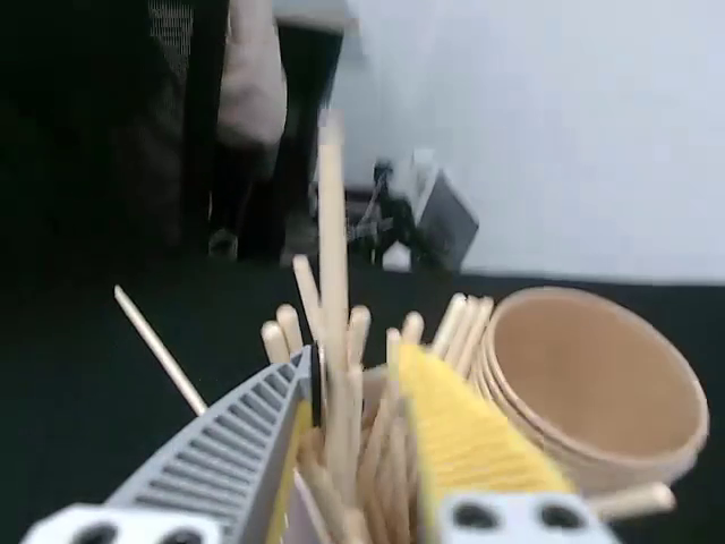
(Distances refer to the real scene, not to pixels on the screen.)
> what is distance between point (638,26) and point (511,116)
346 mm
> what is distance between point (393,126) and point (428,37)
297 mm
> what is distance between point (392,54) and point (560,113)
724 mm
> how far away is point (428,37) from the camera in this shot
1536 mm
